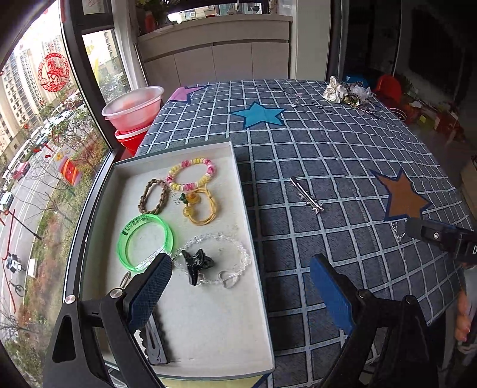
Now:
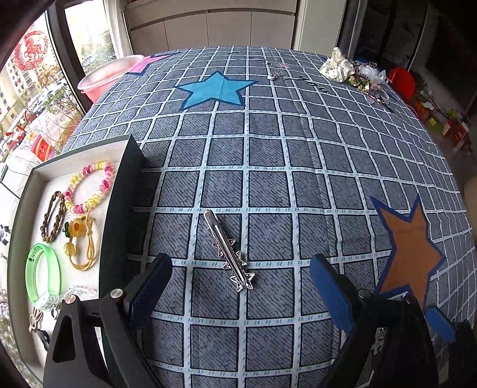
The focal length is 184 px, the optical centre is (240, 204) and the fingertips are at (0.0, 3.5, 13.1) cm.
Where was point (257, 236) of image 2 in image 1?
[317, 188]
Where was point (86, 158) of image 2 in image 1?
[181, 155]
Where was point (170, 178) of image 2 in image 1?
[258, 166]
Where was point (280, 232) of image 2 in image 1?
[327, 186]
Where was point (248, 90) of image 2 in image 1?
[283, 115]
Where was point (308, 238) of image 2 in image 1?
[341, 188]
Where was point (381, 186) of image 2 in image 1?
[375, 164]
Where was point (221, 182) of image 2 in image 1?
[290, 166]
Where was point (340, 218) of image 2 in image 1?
[354, 179]
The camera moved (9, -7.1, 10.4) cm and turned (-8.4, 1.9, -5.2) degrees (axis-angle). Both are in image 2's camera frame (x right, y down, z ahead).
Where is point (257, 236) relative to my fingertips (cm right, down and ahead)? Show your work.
Same point in image 1: (317, 188)
Lens distortion: small
Without the rotation = (317, 188) rotated by (8.4, -1.9, 5.2) degrees = (314, 168)
Disparity in y = 168 - 236 = -68 px
Pixels from centre = 168 - 204 = -36 px
Depth = (focal length * move down - pixels from centre * move ahead) / disparity = (184 * (-7.1) - (-36) * 10.4) / (-68) = (-1306.4 - (-374.4)) / (-68) = -932 / (-68) = 13.7 cm
Right of the camera = (x - centre x) * depth / focal length = (257 - 240) * 13.7 / 184 = 1.3 cm
Down from the camera = (y - centre y) * depth / focal length = (236 - 204) * 13.7 / 184 = 2.4 cm
Offset = (right, down, depth) - fingertips = (1.3, 2.4, 13.7) - (0.0, 3.5, 13.1) = (1.3, -1.1, 0.6) cm
Between the fingers? maybe
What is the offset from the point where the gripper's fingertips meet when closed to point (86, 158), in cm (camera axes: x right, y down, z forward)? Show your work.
Same point in image 1: (181, 155)
Lens distortion: too large to triangulate
Depth: about 14.9 cm
Right of the camera: about -17.6 cm
Down from the camera: about -5.2 cm
Offset = (right, down, depth) - fingertips = (-17.6, -5.2, 14.9) - (0.0, 3.5, 13.1) = (-17.6, -8.7, 1.8) cm
Between the fingers? no
